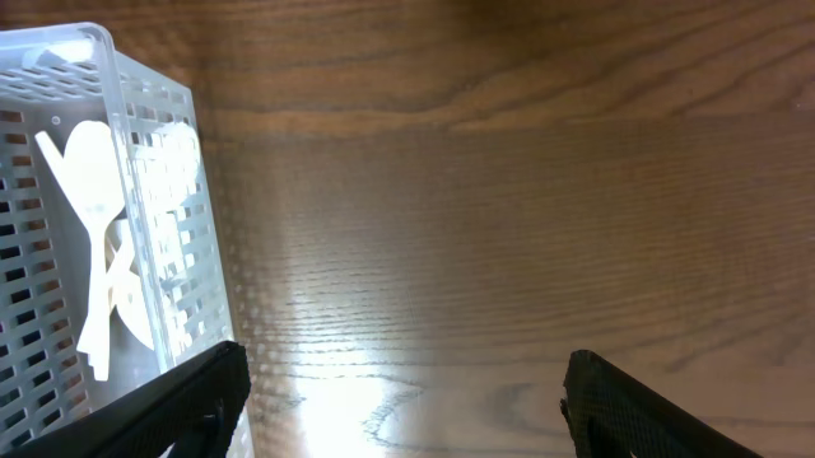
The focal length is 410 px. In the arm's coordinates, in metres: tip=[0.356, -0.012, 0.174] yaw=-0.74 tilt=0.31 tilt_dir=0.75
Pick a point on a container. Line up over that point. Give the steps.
Container: at (71, 82)
Spot straight below the gripper: (398, 246)
Gap right in the image ≈ -0.177 m
Gap up in the image ≈ 0.097 m
Image right, in the arm's axes = (cos(yaw), sin(yaw)) = (cos(-0.74), sin(-0.74)) = (0.738, -0.674)
Image up, in the arm's axes = (-sin(yaw), cos(yaw)) = (0.674, 0.738)
Move = gap right × image right + gap up × image up = -0.177 × (0.738, -0.674) + 0.097 × (0.674, 0.738) = (-0.065, 0.191) m
Goal = tip + move = (0.356, -0.012) + (-0.065, 0.191) = (0.291, 0.179) m
Length of the move = √((-0.065)² + 0.191²) = 0.202 m
Lined up before moving (within 0.02 m)? 0.202 ≥ 0.02, so no
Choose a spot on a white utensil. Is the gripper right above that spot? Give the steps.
White utensil: at (85, 171)
Spot straight below the gripper: (398, 246)
Gap right in the image ≈ -0.192 m
Gap up in the image ≈ 0.050 m
Image right, in the arm's axes = (cos(yaw), sin(yaw)) = (cos(-0.74), sin(-0.74)) = (0.738, -0.674)
Image up, in the arm's axes = (-sin(yaw), cos(yaw)) = (0.674, 0.738)
Move = gap right × image right + gap up × image up = -0.192 × (0.738, -0.674) + 0.050 × (0.674, 0.738) = (-0.108, 0.166) m
Goal = tip + move = (0.356, -0.012) + (-0.108, 0.166) = (0.248, 0.154) m
Length of the move = √((-0.108)² + 0.166²) = 0.198 m
Lined up (within 0.02 m)? 0.198 ≥ 0.02, so no
